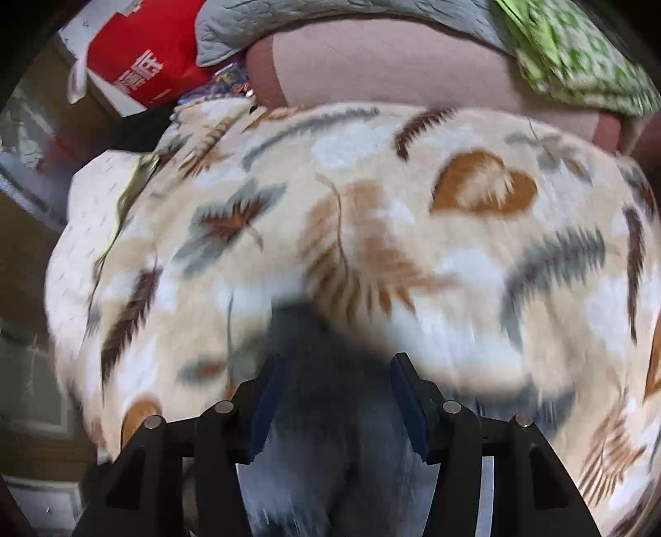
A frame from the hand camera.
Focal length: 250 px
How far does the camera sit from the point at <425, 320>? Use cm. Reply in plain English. The point at <425, 320> is at a depth of 19.9 centimeters.
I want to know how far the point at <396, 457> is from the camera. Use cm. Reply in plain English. The range from the camera to the point at <396, 457> is 16.0 centimeters.
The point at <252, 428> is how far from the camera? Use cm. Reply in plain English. The camera sees the point at <252, 428> at a depth of 7.1 centimeters.
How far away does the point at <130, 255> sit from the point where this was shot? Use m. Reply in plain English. The point at <130, 255> lies at roughly 0.277 meters from the camera.
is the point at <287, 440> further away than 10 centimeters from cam Yep.
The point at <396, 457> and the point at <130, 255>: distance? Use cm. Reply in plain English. The actual distance between the point at <396, 457> and the point at <130, 255> is close to 40.2 centimeters.
